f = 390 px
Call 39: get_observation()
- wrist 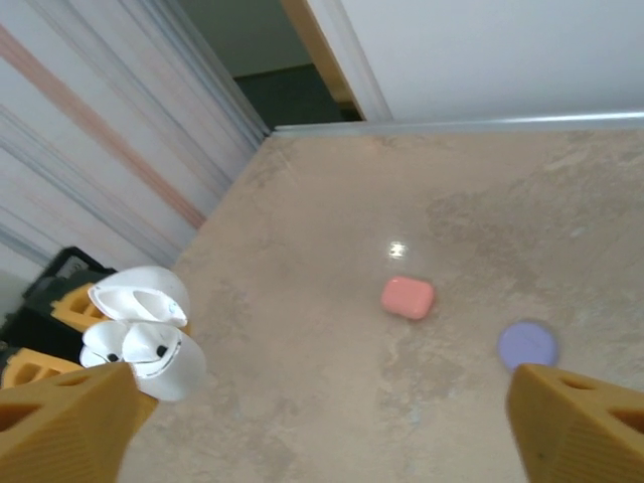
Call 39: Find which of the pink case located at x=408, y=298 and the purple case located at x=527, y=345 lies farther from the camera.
pink case
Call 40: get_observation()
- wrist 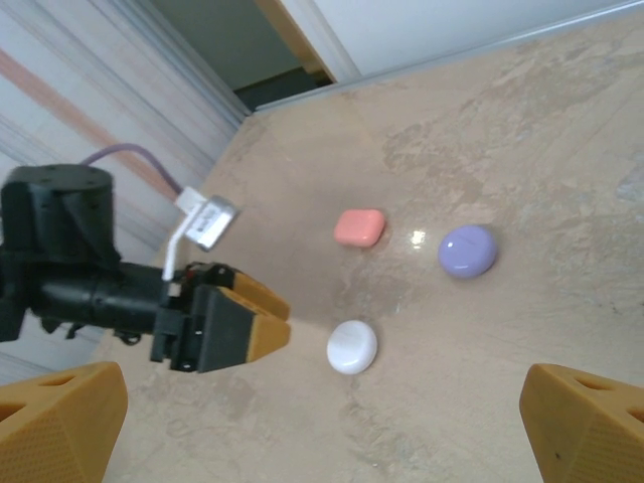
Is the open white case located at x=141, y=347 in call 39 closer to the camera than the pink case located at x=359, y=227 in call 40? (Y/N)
Y
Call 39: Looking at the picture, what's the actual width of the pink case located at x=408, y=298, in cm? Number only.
6.0
